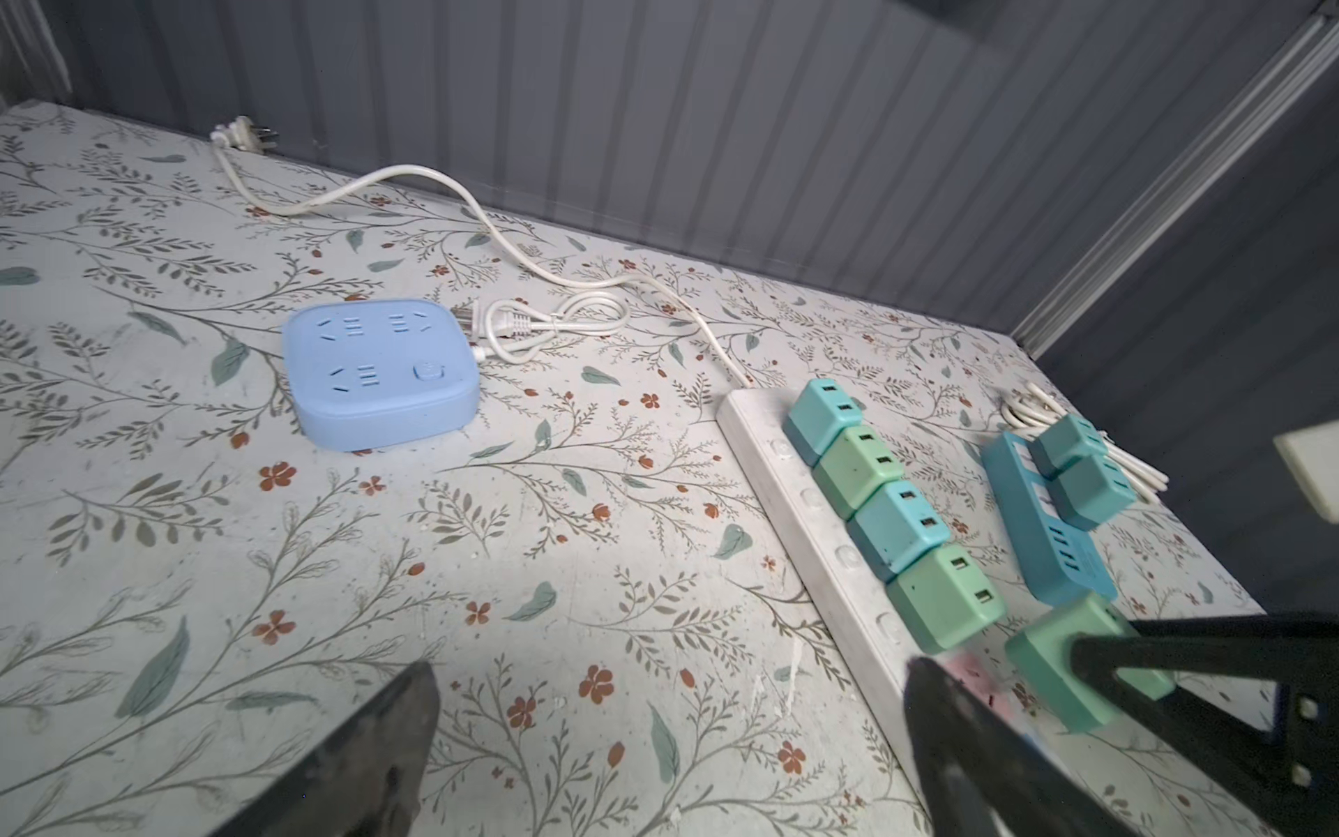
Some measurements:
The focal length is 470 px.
<question>What translation vector, in centimeters, points from the camera to the white power strip? Axes: x right, y down, z forward.</question>
<answer>11.2, 11.2, 26.7</answer>
